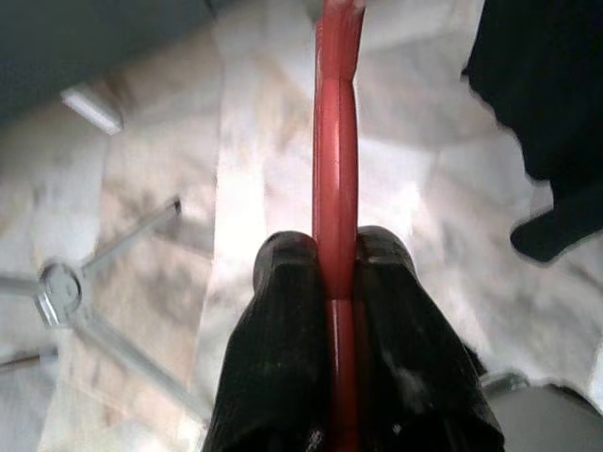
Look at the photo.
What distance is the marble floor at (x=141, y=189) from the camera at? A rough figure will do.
875 mm
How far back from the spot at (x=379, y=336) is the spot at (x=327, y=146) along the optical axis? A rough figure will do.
22 mm
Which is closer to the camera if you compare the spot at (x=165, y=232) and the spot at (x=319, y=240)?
the spot at (x=319, y=240)
